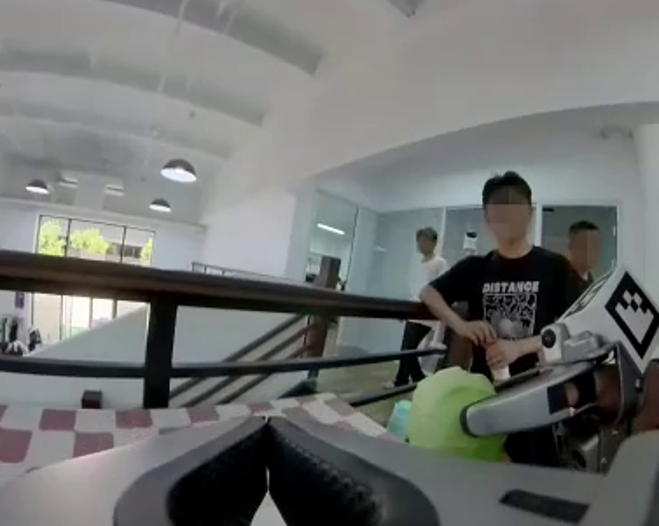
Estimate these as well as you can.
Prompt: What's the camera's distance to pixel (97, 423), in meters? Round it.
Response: About 0.28 m from the camera.

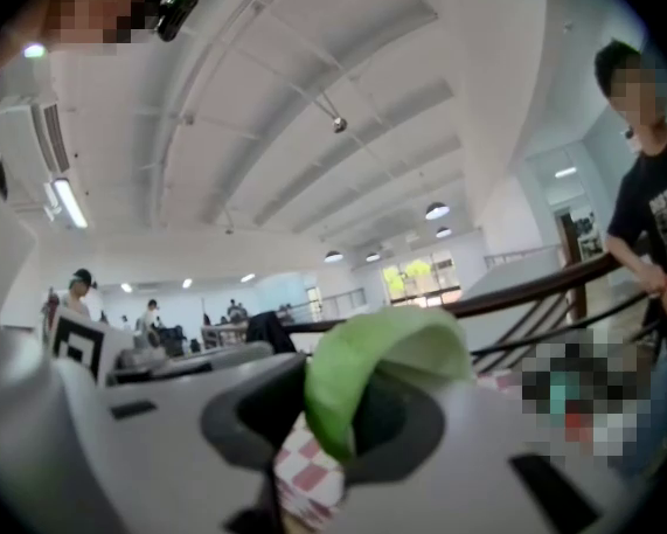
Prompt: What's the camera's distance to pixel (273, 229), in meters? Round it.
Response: About 5.33 m from the camera.

